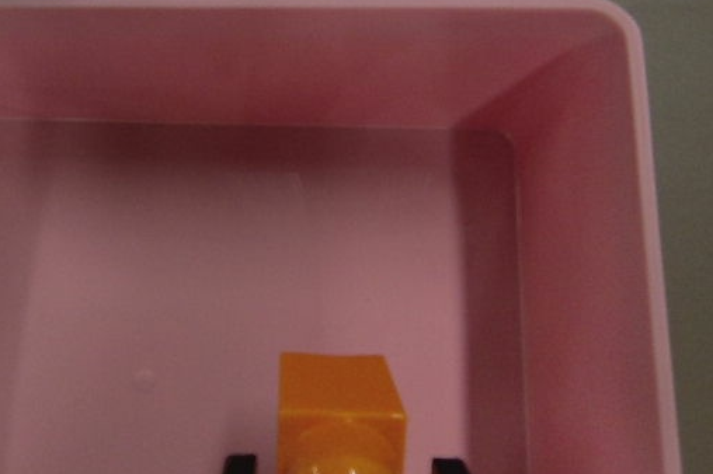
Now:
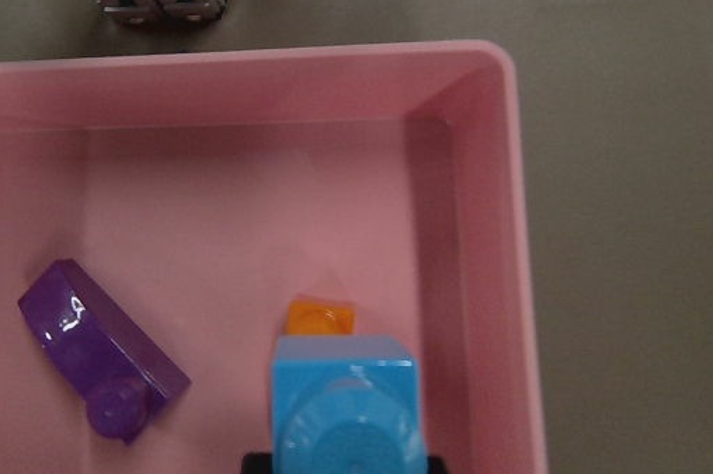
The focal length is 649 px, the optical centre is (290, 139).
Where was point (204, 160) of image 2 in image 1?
[197, 167]
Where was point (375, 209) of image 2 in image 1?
[413, 242]
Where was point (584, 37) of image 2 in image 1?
[680, 44]
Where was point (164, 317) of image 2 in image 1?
[128, 368]
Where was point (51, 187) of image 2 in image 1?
[0, 189]
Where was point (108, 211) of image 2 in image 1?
[69, 224]
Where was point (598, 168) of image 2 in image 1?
[702, 207]
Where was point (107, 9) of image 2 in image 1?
out of view
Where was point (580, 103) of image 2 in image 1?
[677, 123]
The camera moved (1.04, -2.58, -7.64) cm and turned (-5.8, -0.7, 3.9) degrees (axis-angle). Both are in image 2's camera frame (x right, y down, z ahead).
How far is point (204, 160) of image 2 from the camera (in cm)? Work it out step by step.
Same point in image 1: (197, 167)
Lens distortion: small
Corrected for the turn = (197, 167) rotated by (5.8, 0.7, -3.9) degrees = (205, 107)
Shift in y = 107 − 160 = -53 px
Pixels from centre = 107 − 139 = -32 px
Depth = (focal length × move down − pixels from centre × move ahead) / shift = (649 × (-2.58) − (-32) × (-7.64)) / (-53) = (-1674.42 − 244.48) / (-53) = -1918.9 / (-53) = 36.2 cm
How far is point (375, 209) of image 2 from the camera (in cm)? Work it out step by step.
Same point in image 1: (413, 242)
Lens distortion: small
Corrected for the turn = (413, 242) rotated by (5.8, 0.7, -3.9) degrees = (424, 167)
Shift in x = 424 − 375 = 49 px
Pixels from centre = 424 − 290 = 134 px
Depth = (focal length × move right − pixels from centre × move ahead) / shift = (649 × 1.04 − 134 × (-7.64)) / 49 = (674.96 − (-1023.76)) / 49 = 1698.72 / 49 = 34.7 cm
